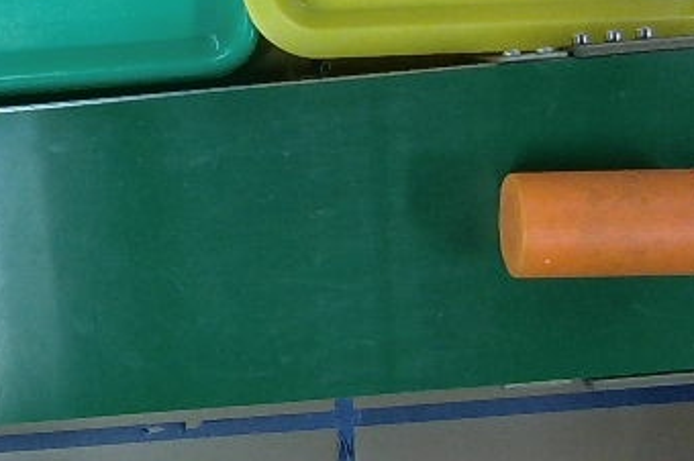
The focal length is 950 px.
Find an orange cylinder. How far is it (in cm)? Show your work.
Position in the image: (623, 221)
Edge pixels: (610, 172), (610, 276)
Size in the image = 276 - 172 = 104 px
True size ≈ 4.5 cm
Distance from the camera = focal length · true size / size in the image = 950 · 4.5 / 104 = 41.1 cm
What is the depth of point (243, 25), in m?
0.466
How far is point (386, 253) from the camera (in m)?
0.436
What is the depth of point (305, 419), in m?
0.519
